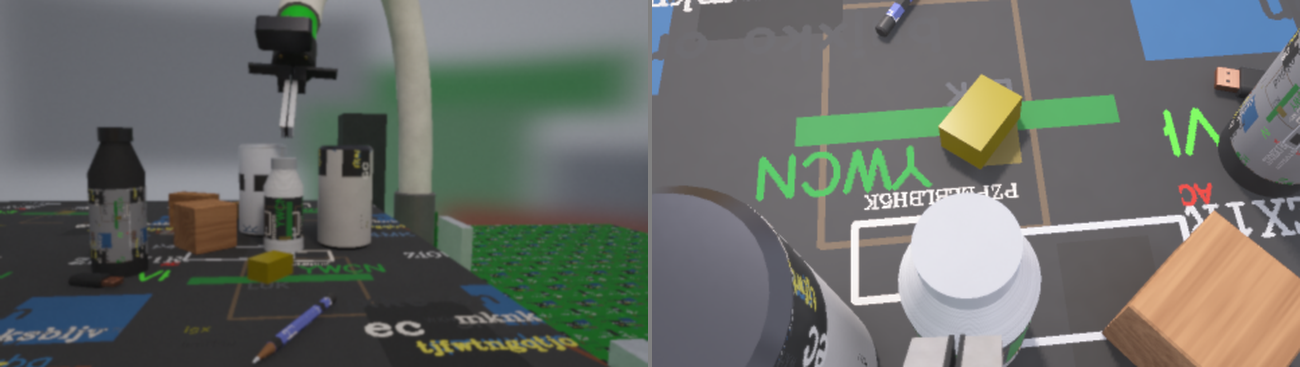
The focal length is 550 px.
- farther from lens, the bottle at (970, 273) or the plug at (1237, 80): the plug
- farther from lens, the block at (980, 121) or the can at (677, 342): the block
- farther from lens, pixel (1195, 167) or the cube at (1218, 323): pixel (1195, 167)
- farther from lens, pixel (1147, 312) or pixel (1170, 249): pixel (1170, 249)
- farther from lens, pixel (781, 361) or pixel (1296, 37): pixel (1296, 37)
